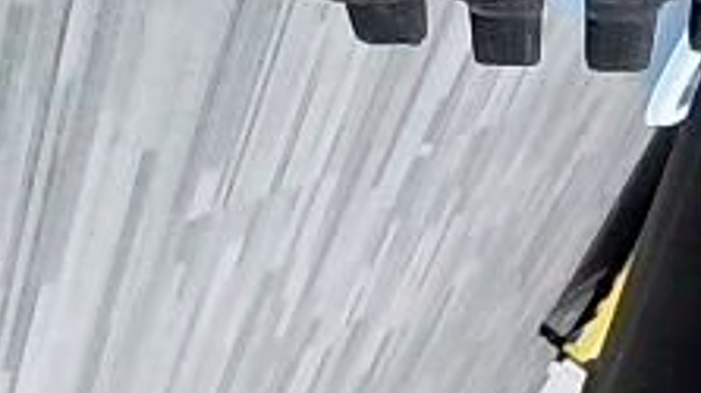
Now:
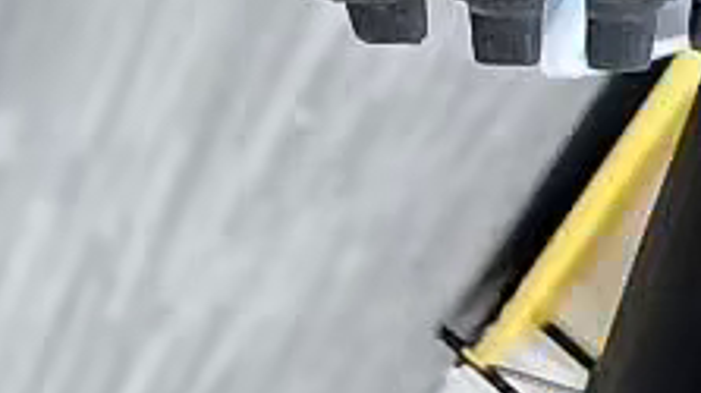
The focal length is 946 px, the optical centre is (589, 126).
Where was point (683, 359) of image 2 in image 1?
on the gripper
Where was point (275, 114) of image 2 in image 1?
[405, 152]
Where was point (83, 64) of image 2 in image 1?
[265, 130]
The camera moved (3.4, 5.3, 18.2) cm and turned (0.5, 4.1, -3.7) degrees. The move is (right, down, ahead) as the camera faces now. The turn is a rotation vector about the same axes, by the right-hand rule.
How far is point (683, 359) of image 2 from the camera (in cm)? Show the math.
In image 1: it moves with the camera, so can't triangulate
Depth by eye ≈ 6.2 cm
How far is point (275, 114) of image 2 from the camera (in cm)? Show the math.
In image 1: (405, 152)
Lens distortion: small
Corrected for the turn = (405, 152) rotated by (-0.5, -4.1, 3.7) degrees = (332, 146)
Shift in x = 332 - 275 = 57 px
Pixels from centre = 332 - 589 = -257 px
Depth = (focal length · move right - pixels from centre · move ahead) / shift = (946 · 3.4 - (-257) · 18.2) / 57 = (3216.4 - (-4677.4)) / 57 = 7893.8 / 57 = 138.5 cm
